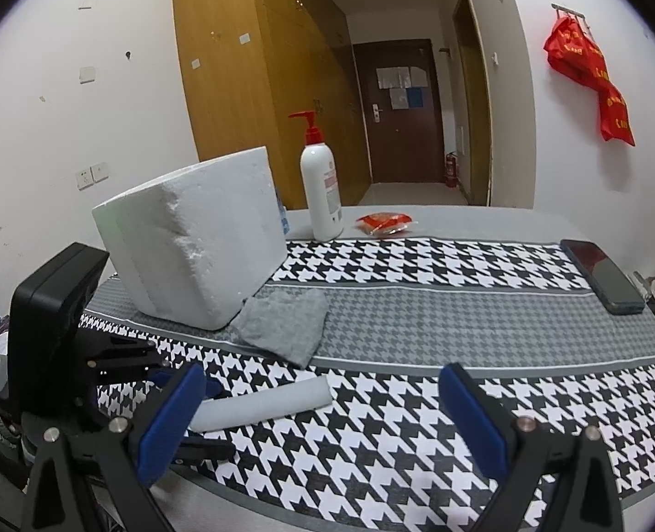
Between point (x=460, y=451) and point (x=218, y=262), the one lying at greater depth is point (x=218, y=262).
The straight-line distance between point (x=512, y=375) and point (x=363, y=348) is 5.0 inches.
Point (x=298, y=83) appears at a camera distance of 60.0 inches.
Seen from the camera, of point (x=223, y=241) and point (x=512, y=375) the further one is point (x=223, y=241).
